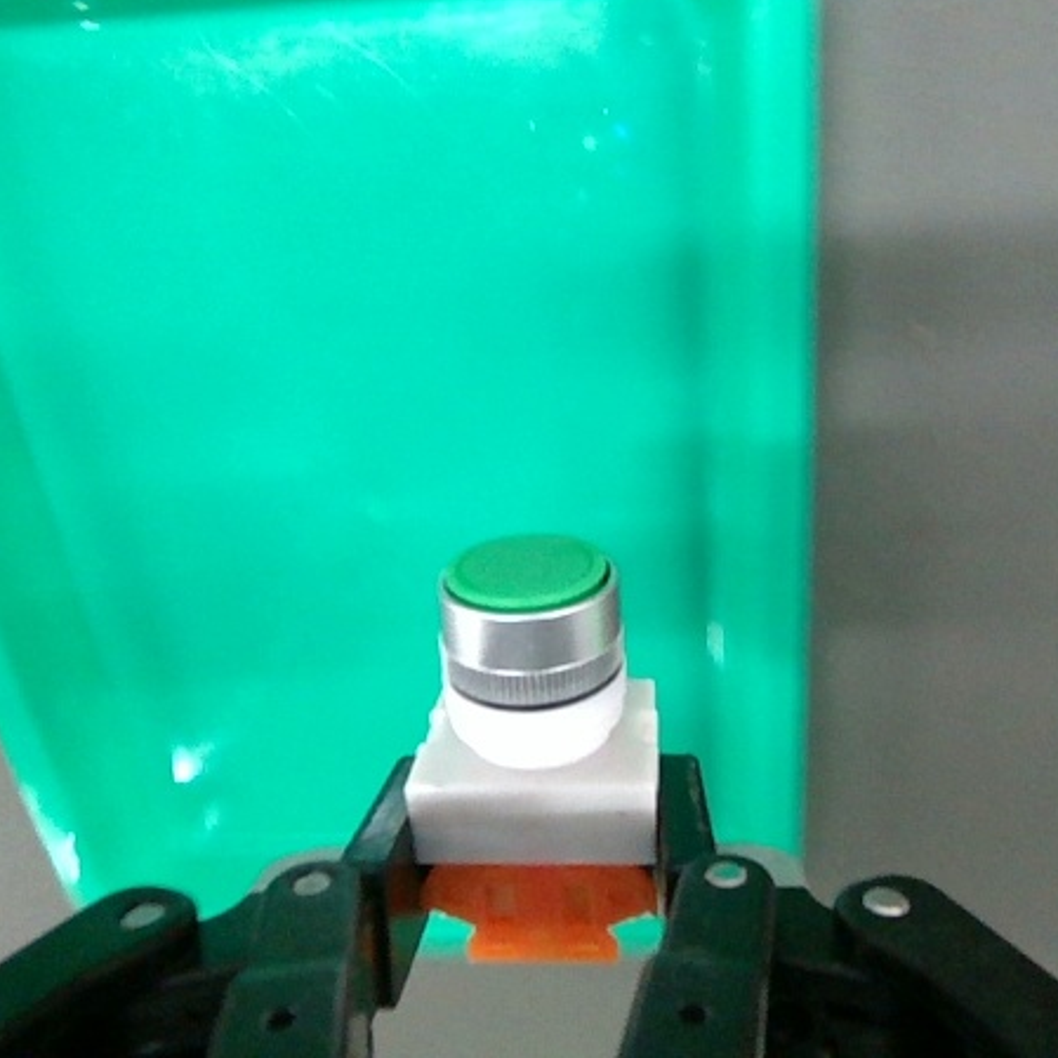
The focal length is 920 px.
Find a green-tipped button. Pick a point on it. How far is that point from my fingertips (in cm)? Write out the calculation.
Where the fingertips would meet: pixel (548, 847), depth ≈ 16.4 cm
Green-tipped button: pixel (517, 573), depth ≈ 13.9 cm
Ahead = object depth - fingertip depth = 13.9 - 16.4 = -2.5 cm
Right of the fingertips ≈ -0.3 cm
Down from the fingertips ≈ -5.1 cm
Total distance = sqrt(ahead^2 + right^2 + down^2) = sqrt((-2.5)^2 + (-0.3)^2 + (-5.1)^2) = 5.7 cm
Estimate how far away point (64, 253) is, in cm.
25.9
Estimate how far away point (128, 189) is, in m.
0.250
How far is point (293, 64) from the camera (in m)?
0.235
